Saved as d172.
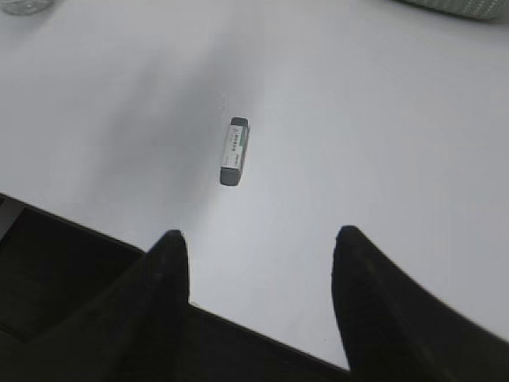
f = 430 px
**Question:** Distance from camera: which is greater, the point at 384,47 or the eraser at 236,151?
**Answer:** The point at 384,47.

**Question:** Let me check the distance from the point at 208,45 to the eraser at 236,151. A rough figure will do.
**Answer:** 0.13 meters.

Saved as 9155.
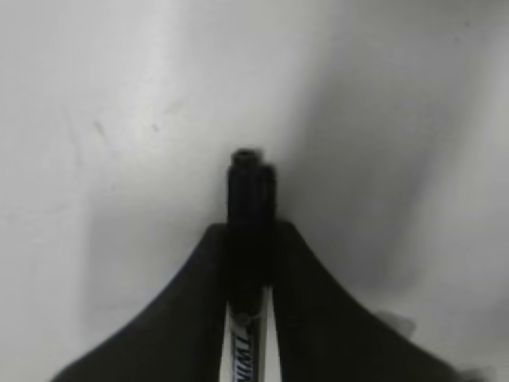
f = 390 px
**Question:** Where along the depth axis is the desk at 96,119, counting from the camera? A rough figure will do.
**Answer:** 0.10 meters.

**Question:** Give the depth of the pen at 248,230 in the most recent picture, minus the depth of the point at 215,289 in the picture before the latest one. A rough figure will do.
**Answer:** -0.21 meters.

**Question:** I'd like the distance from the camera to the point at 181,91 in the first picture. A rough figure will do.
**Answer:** 0.40 meters.

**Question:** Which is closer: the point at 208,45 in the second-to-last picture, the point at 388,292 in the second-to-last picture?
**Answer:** The point at 388,292 in the second-to-last picture.

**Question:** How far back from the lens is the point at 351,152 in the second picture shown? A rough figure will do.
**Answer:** 0.10 meters.

